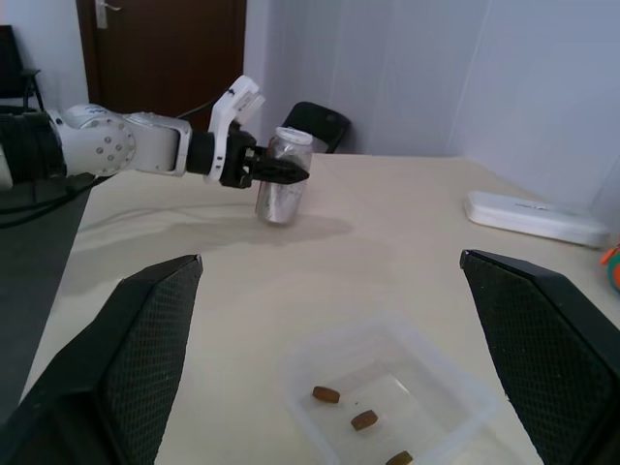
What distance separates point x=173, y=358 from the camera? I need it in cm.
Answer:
roughly 8.1 centimeters
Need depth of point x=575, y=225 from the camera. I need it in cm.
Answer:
roughly 57.5 centimeters
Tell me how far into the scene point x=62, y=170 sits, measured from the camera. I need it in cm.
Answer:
roughly 31.5 centimeters
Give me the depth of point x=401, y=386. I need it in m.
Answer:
roughly 0.293 meters
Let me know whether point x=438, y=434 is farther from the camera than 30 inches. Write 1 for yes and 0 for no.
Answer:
0
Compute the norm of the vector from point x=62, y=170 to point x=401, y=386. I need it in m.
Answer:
roughly 0.324 meters
